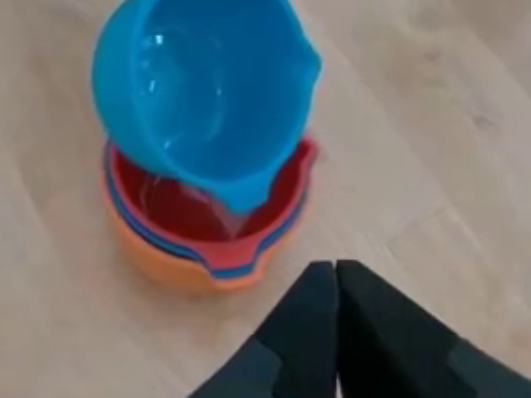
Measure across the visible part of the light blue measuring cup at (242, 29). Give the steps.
Physical span ≈ 6.4 cm
Edge pixels: (125, 3), (309, 44)
Span in the image = sqrt((309 - 125)^2 + (44 - 3)^2) = 189 px
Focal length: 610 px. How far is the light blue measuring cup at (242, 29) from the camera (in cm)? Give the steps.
Distance = focal length * physical span / span in the image = 610 * 6.4 / 189 = 20.7 cm
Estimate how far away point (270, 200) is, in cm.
23.2
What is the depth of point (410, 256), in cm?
29.8
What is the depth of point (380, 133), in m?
0.327
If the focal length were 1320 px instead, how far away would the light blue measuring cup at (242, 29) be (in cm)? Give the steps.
Distance = focal length * physical span / span in the image = 1320 * 6.4 / 189 = 44.7 cm
